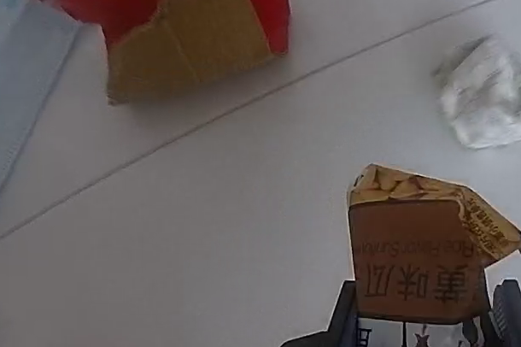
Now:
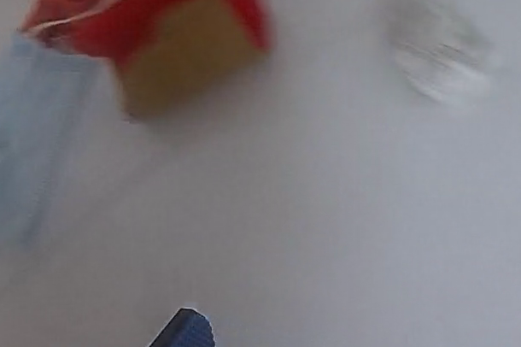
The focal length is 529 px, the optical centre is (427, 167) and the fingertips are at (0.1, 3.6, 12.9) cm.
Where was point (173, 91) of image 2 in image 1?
[167, 78]
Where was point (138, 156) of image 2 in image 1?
[118, 143]
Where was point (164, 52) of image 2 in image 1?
[164, 31]
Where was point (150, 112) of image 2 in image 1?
[137, 96]
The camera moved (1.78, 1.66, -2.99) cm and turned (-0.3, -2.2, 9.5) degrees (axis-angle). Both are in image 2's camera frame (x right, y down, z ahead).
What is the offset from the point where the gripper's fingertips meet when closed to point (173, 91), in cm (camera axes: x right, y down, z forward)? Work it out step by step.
In image 1: (167, 78)
Lens distortion: too large to triangulate
Depth by eye ≈ 21.6 cm
Right of the camera ≈ -11.4 cm
Down from the camera ≈ -3.4 cm
From the fingertips = (right, down, depth) - fingertips = (-11.4, -3.4, 21.6) - (0.1, 3.6, 12.9) = (-11.5, -7.0, 8.7) cm
Between the fingers? no
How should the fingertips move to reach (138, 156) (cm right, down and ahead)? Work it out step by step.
In image 1: (118, 143)
Lens distortion: too large to triangulate
Depth by eye ≈ 24.0 cm
Right of the camera ≈ -14.7 cm
Down from the camera ≈ -0.6 cm
From the fingertips = (right, down, depth) - fingertips = (-14.7, -0.6, 24.0) - (0.1, 3.6, 12.9) = (-14.8, -4.2, 11.1) cm
Between the fingers? no
